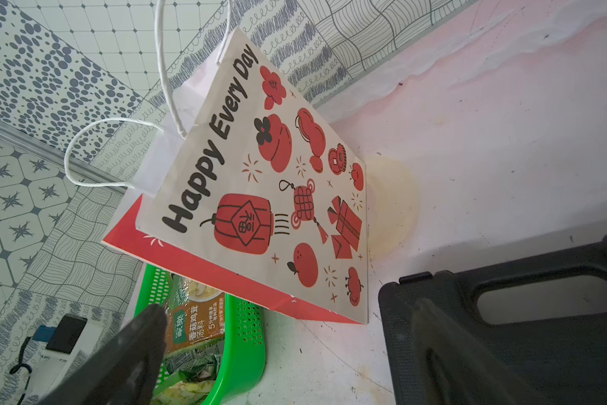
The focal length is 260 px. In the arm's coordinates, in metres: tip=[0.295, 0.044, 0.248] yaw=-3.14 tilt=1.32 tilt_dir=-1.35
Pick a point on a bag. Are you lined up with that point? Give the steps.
Bag: pixel (258, 180)
Spot straight below the gripper: (466, 391)
Gap right in the image ≈ -0.066 m
Gap up in the image ≈ 0.124 m
Image right, in the arm's axes = (cos(yaw), sin(yaw)) = (cos(-3.14), sin(-3.14)) = (-1.000, -0.002)
Image up, in the arm's axes = (-sin(yaw), cos(yaw)) = (0.002, -1.000)
Move = gap right · image right + gap up · image up = -0.066 · (-1.000, -0.002) + 0.124 · (0.002, -1.000) = (0.066, -0.124) m
Goal = tip + move = (0.295, 0.044) + (0.066, -0.124) = (0.361, -0.080) m
Distance to move = √(0.066² + (-0.124)²) = 0.140 m
Lined up (within 0.02 m)? 0.140 ≥ 0.02, so no
